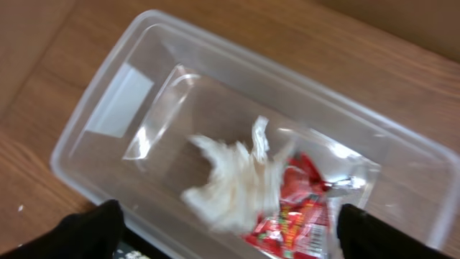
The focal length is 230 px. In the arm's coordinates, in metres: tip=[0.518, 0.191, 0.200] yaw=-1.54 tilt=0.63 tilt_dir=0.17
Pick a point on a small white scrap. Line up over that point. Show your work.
Small white scrap: pixel (238, 195)
Where the gripper would land: (244, 186)
Gap right in the image: about -0.006 m
Gap up in the image: about -0.010 m
Image right, in the arm's axes = (cos(yaw), sin(yaw)) = (cos(-1.54), sin(-1.54)) = (0.031, -1.000)
Image up, in the arm's axes = (-sin(yaw), cos(yaw)) = (1.000, 0.031)
Move = gap right * image right + gap up * image up = -0.006 * (0.031, -1.000) + (-0.010) * (1.000, 0.031) = (-0.010, 0.006) m
Goal = tip + move = (0.518, 0.191) + (-0.010, 0.006) = (0.508, 0.197) m
Distance to move = sqrt((-0.010)^2 + 0.006^2) = 0.012 m
Lined up before moving (within 0.02 m)? 0.012 < 0.02, so yes
